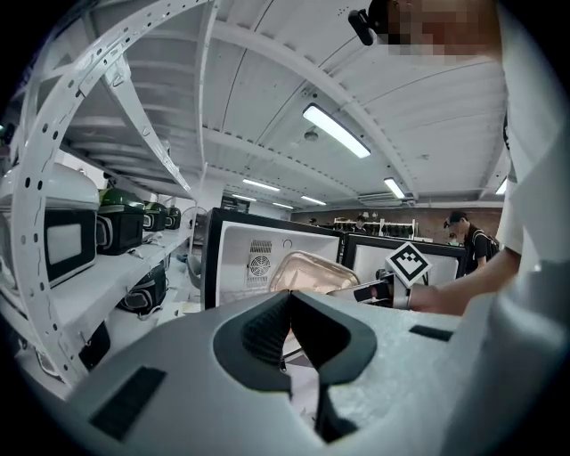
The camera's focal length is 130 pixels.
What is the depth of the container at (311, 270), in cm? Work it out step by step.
Real size ≈ 15.5 cm
Edge pixels: (275, 271), (354, 272)
Apparent size = √((354 - 275)² + (272 - 271)²) = 79 px
Depth = focal length × real size / apparent size = 130 × 15.5 / 79 = 25.5 cm
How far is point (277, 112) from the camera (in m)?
1.64
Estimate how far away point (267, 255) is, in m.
0.53
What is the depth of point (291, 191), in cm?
446.8
